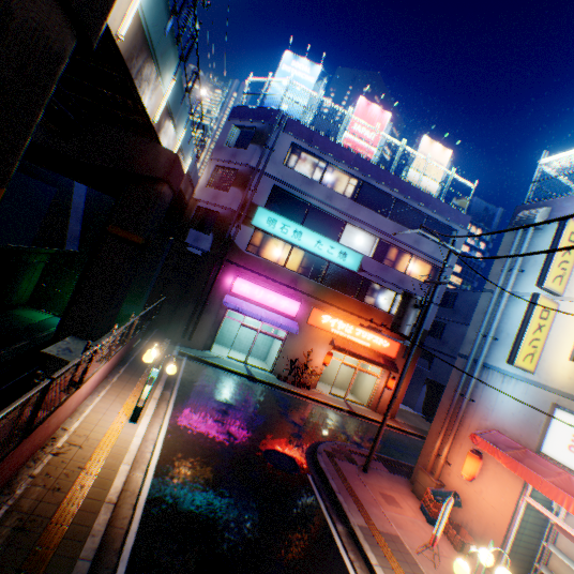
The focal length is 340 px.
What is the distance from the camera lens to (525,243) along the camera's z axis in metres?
13.1

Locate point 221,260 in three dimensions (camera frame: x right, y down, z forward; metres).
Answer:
(-4.05, -1.69, 21.35)

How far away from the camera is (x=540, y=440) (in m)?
10.4

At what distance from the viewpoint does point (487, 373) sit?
12.9 meters

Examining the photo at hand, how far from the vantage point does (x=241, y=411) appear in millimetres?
15187

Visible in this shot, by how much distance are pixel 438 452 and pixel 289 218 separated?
49.5 ft

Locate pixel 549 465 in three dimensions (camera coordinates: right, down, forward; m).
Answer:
(7.42, 5.00, 9.60)

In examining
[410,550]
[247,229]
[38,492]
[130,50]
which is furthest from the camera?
[247,229]

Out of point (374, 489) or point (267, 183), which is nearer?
point (374, 489)

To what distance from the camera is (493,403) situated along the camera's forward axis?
12.2m

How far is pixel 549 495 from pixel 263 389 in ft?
44.5

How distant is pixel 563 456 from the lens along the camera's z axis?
9.78m

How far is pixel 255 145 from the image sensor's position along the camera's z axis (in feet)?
70.4

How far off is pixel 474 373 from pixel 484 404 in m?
1.13

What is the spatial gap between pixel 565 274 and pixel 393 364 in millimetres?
14289

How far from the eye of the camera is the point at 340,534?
9562 mm

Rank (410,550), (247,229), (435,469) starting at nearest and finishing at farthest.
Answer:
(410,550)
(435,469)
(247,229)

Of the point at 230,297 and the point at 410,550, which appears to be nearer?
the point at 410,550

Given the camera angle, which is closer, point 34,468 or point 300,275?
point 34,468

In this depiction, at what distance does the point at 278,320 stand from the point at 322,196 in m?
8.63

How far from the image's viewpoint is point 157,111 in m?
13.0

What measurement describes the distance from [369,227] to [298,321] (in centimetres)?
809

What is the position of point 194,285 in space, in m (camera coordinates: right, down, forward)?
(-5.68, -0.17, 21.31)
